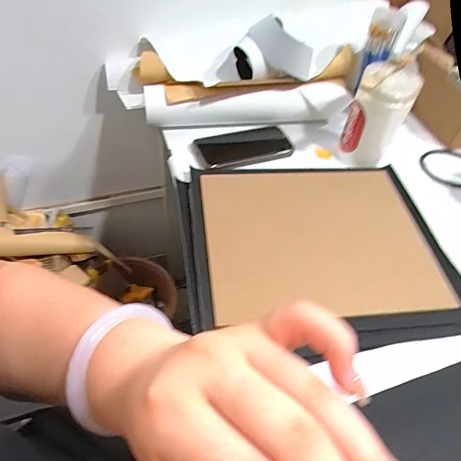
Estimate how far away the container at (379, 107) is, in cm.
60.4
